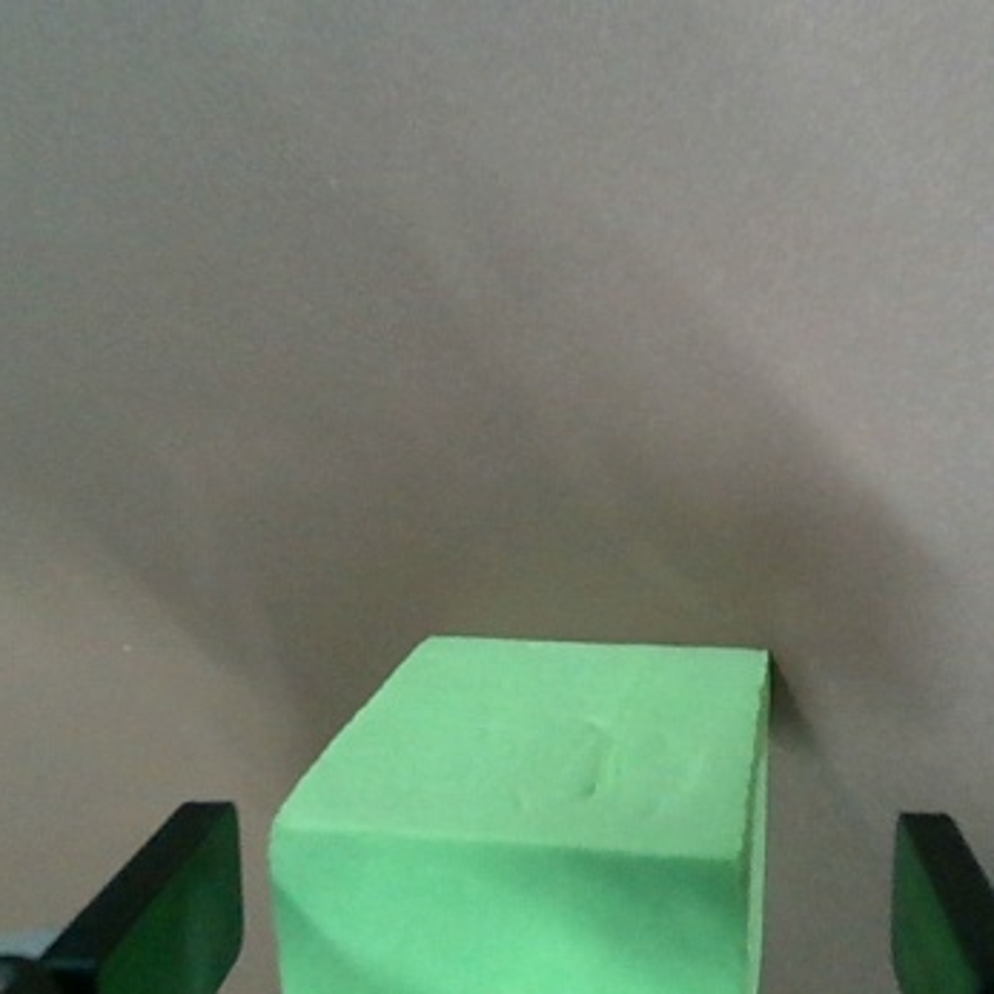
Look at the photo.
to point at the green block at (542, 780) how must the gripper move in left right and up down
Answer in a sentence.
Pointing the fingers straight at the green block at (542, 780) calls for a shift of 0 cm left and 2 cm up.
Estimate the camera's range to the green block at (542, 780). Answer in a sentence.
The scene depth at the green block at (542, 780) is 14 cm.
